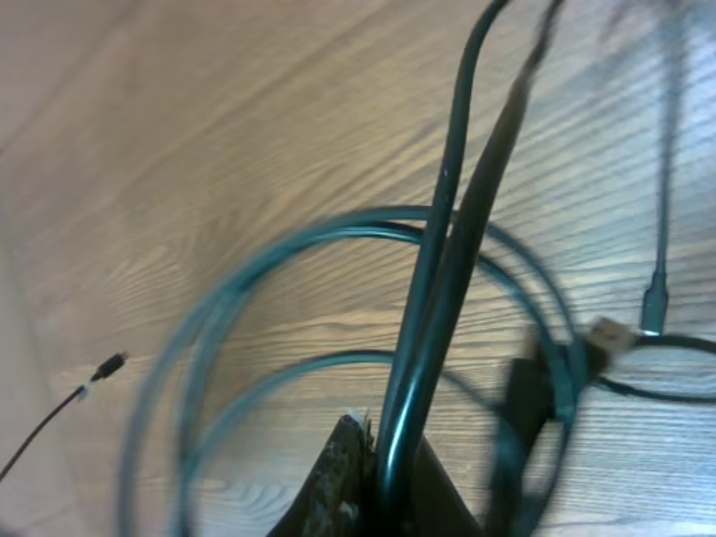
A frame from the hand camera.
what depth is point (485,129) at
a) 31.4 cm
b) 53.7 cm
a

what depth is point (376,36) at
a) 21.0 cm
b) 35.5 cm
b

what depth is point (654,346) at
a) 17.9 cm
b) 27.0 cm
b

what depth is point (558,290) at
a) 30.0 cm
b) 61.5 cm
a

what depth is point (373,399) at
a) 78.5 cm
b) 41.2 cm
b

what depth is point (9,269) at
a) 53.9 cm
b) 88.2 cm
b

